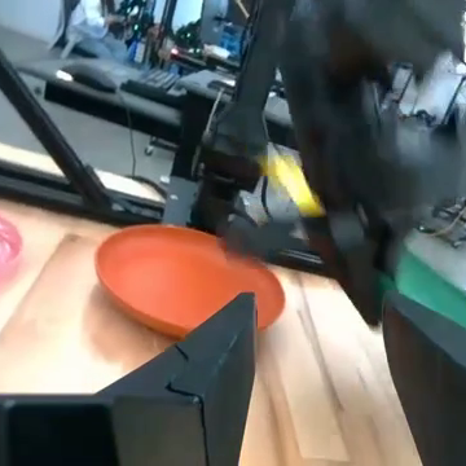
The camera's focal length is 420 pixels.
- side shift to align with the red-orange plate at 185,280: left by 12.3 cm
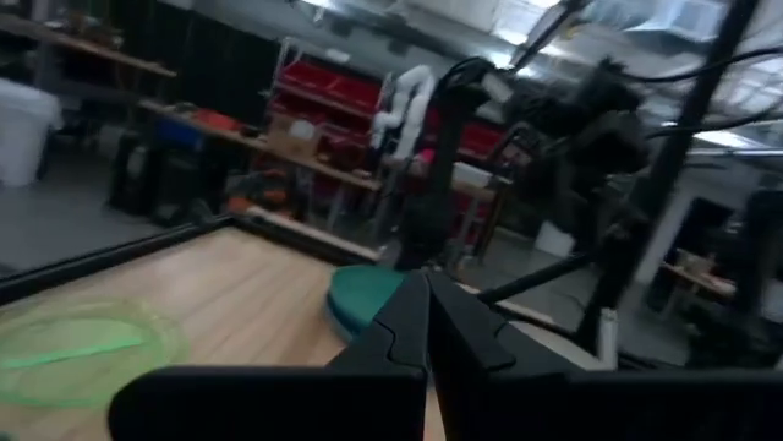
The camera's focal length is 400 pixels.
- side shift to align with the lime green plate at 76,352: left by 27.2 cm
